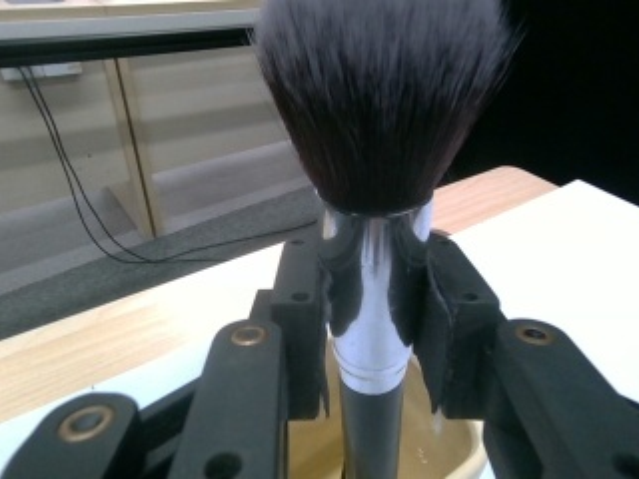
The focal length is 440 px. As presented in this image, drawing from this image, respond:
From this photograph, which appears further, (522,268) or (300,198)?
(300,198)

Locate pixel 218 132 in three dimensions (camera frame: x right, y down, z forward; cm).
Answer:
(-33.8, -35.8, 145.7)

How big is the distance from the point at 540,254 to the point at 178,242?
131.1 cm

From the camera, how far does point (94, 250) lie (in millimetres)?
1435

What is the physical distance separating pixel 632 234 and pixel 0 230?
1.547 meters

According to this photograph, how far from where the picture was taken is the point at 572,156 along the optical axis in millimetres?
1106

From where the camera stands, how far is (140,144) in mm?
1316

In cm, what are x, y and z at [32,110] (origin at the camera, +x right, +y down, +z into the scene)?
(-71.2, -32.0, 108.0)

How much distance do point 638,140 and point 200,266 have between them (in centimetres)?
124.9

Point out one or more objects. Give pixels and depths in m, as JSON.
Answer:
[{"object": "makeup brush", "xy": [380, 110], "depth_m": 0.067}]

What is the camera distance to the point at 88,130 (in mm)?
1190

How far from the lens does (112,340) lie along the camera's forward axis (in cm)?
34.7

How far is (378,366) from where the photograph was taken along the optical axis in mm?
99

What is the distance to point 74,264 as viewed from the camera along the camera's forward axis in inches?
54.97

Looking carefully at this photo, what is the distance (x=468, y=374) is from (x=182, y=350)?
27.5cm

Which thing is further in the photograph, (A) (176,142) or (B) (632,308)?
(A) (176,142)

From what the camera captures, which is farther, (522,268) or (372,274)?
(522,268)

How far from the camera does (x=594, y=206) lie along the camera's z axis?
20.17 inches
